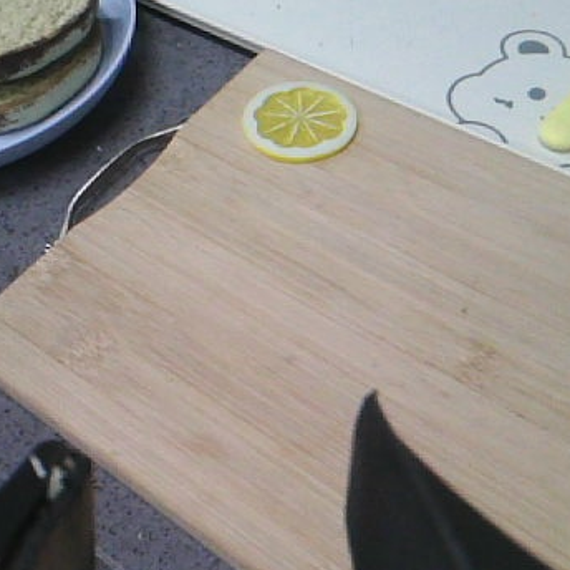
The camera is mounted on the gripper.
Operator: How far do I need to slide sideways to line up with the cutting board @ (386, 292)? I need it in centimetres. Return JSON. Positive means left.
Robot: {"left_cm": -7.7}
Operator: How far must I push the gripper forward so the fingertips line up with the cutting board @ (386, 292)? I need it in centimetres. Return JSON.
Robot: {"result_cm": 23.2}
